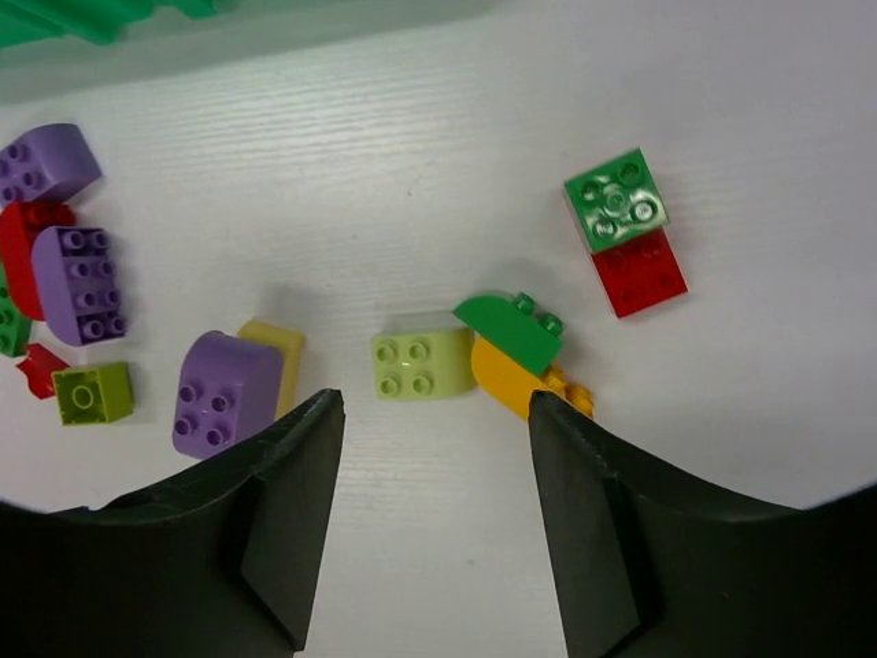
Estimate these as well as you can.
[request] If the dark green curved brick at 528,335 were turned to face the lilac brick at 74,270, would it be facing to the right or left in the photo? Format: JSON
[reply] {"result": "left"}
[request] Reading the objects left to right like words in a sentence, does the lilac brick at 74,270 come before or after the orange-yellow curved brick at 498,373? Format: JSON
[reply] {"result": "before"}
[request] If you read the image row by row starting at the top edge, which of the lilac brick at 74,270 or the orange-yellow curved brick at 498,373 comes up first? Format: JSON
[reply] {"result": "the lilac brick"}
